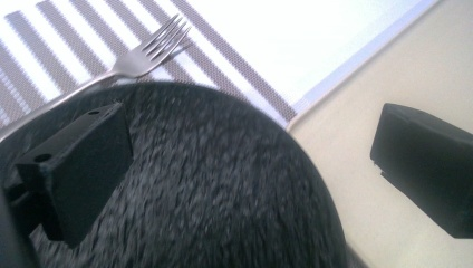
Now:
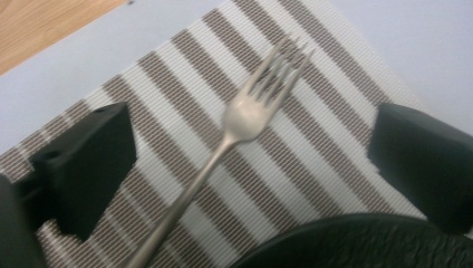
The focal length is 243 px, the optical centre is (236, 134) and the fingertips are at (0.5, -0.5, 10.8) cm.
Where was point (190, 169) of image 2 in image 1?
[70, 82]
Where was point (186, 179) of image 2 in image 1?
[65, 88]
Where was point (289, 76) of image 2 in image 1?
[173, 47]
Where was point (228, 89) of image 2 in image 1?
[120, 47]
